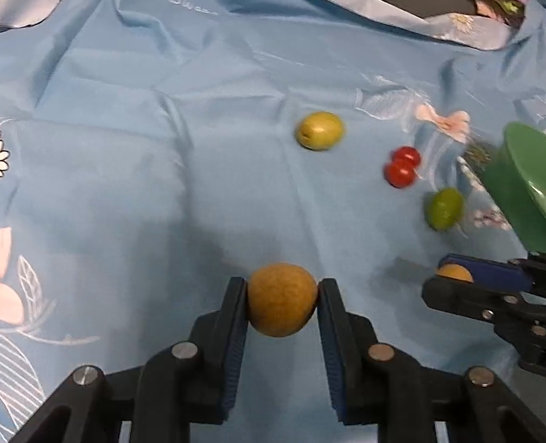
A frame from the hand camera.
farther from camera: the point at (226, 329) or the point at (309, 213)? The point at (309, 213).
So how far away from us is the point at (283, 141) in this picture? 29.6 cm.
How far does the camera sit from the point at (227, 62)? 30.2 cm.
